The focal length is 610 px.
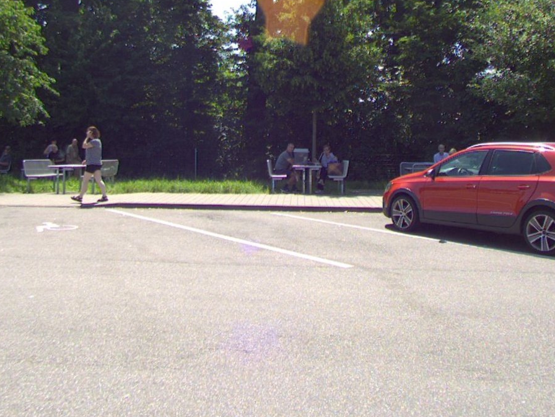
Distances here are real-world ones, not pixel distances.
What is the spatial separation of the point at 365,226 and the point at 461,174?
6.15 ft

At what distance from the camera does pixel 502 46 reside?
18.1m

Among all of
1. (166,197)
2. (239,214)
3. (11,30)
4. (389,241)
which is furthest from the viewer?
(11,30)

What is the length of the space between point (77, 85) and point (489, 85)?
738 inches

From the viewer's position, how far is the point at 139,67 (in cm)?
2613

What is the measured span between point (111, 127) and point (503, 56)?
51.9 ft

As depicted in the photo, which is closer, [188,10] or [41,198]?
[41,198]

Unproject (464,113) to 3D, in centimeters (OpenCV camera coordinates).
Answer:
(722, -356, 2394)

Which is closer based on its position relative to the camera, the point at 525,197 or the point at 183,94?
the point at 525,197

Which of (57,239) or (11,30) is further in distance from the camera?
(11,30)

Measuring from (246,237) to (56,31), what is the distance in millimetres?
25071

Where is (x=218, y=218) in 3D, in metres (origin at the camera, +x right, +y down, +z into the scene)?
(-1.10, 0.18, 11.54)

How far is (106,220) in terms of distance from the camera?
1109 centimetres

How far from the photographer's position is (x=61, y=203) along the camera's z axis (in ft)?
44.4

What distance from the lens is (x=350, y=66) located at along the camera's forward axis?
58.0 feet

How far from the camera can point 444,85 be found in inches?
978

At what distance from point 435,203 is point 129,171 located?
67.4 ft

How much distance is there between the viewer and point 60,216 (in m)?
11.4

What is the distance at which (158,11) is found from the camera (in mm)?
25711

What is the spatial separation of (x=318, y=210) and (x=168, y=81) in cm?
1625

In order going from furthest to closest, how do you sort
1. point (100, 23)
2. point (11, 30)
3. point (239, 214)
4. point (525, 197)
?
point (100, 23)
point (11, 30)
point (239, 214)
point (525, 197)

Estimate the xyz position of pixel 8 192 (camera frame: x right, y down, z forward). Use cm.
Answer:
(-709, -39, 1586)

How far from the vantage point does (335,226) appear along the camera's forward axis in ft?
35.5
